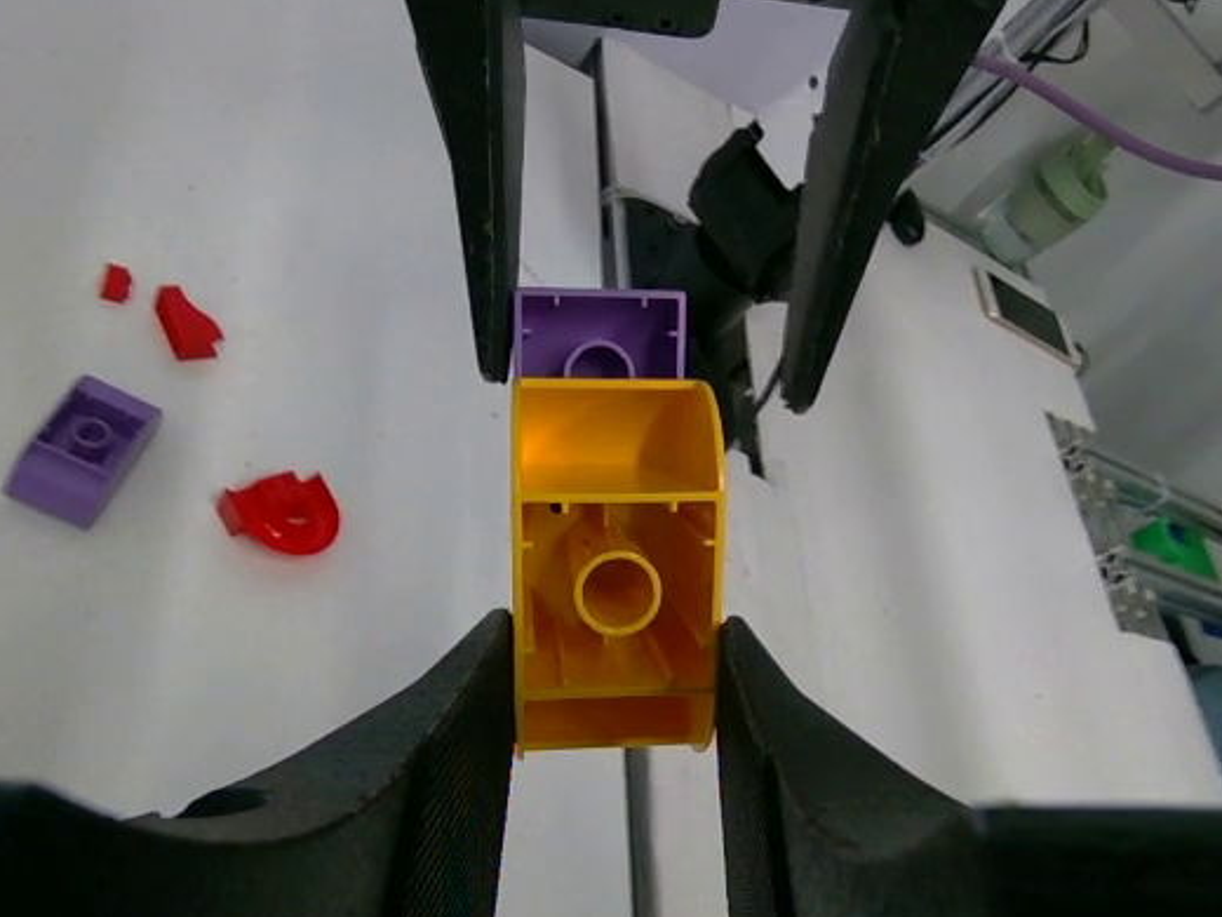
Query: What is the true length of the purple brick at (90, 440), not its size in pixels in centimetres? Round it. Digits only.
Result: 6
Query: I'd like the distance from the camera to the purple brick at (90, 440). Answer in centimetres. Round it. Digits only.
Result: 37
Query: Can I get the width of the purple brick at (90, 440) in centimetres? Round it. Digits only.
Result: 4
